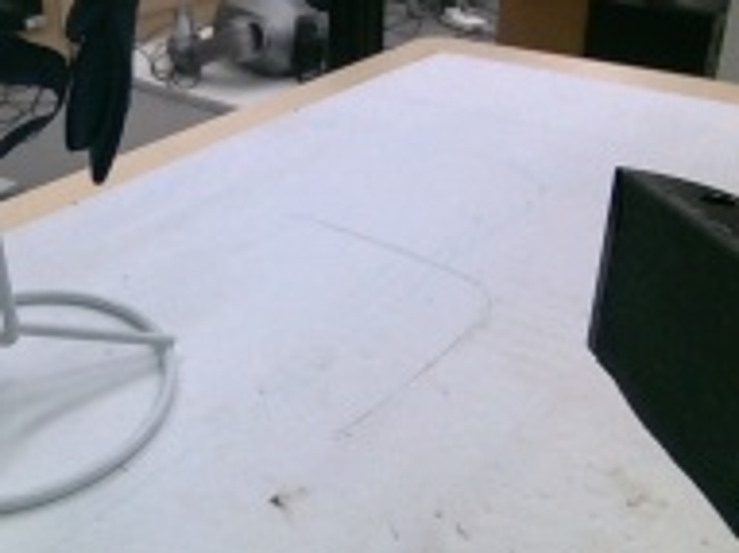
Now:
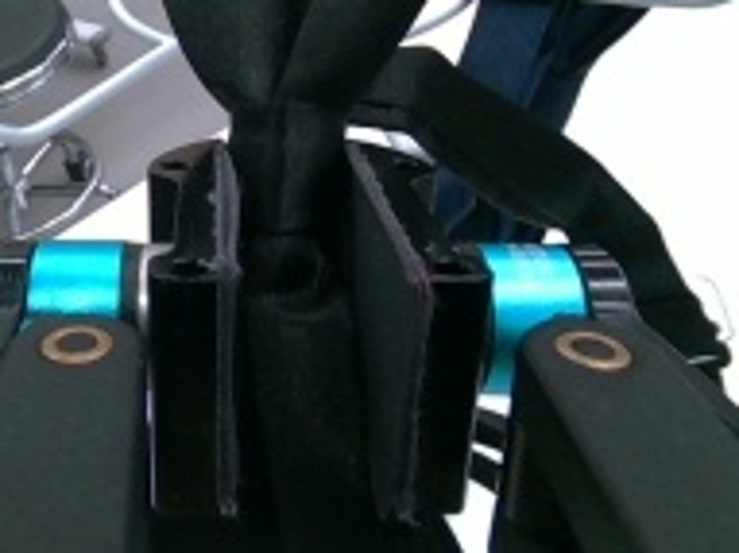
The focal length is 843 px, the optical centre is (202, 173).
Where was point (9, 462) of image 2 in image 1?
on the gripper
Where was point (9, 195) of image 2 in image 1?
out of view
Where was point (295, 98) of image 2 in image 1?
moved
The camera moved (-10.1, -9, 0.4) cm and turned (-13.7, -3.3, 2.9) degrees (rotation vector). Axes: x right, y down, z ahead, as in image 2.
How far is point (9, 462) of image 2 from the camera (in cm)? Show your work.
Same point in image 1: it moves with the camera, so can't triangulate
Depth by eye ~ 5.9 cm
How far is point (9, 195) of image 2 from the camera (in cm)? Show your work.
Same point in image 1: out of view, so can't triangulate
Depth by eye ~ 135.2 cm
